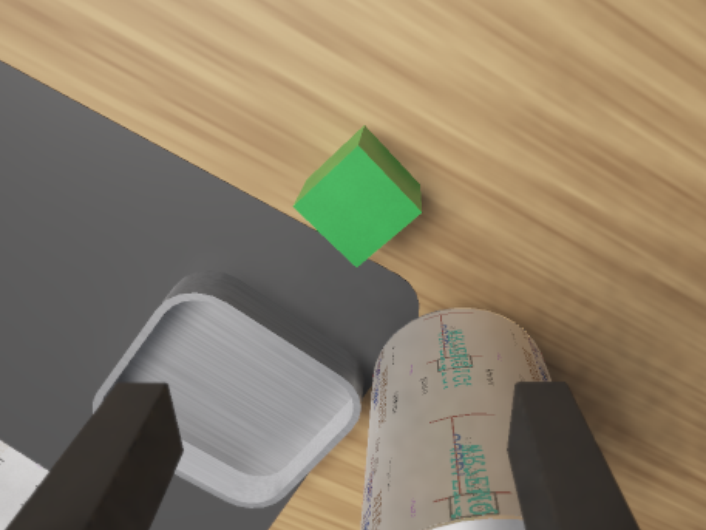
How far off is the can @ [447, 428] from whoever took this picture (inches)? 6.6 in
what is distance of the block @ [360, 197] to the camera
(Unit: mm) 184 mm
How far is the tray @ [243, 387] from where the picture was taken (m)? 0.255 m
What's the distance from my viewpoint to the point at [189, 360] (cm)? 25.1 cm
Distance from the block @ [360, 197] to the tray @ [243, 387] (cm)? 11.5 cm
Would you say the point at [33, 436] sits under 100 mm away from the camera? no
